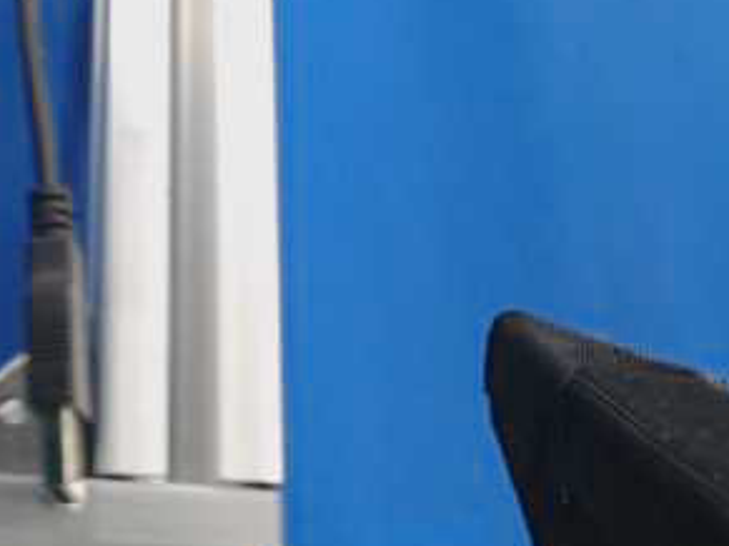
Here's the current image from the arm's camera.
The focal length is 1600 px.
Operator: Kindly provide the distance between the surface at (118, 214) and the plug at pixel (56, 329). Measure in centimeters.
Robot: Estimated: 3.0 cm.
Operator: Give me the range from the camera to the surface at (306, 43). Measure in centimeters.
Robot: About 29.8 cm.
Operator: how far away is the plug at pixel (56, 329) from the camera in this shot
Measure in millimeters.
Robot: I'd say 224 mm.
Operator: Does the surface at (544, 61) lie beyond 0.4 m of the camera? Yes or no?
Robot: no
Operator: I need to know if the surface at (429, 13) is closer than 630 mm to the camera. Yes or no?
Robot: yes
